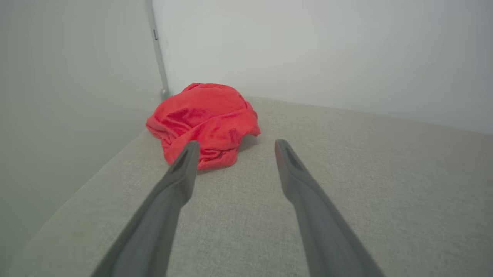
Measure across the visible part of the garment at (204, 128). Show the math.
Physical span ~ 15.5 cm
Endpoints: (163, 153), (248, 102)
Span in the image = sqrt((248 - 163)**2 + (153 - 102)**2) = 99 px
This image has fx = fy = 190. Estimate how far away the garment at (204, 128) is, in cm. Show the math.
Depth = focal length * physical span / span in the image = 190 * 15.5 / 99 = 29.7 cm
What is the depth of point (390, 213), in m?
0.215
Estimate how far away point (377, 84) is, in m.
0.578
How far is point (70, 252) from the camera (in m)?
0.190
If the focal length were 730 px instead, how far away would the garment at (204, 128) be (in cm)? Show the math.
Depth = focal length * physical span / span in the image = 730 * 15.5 / 99 = 114.3 cm
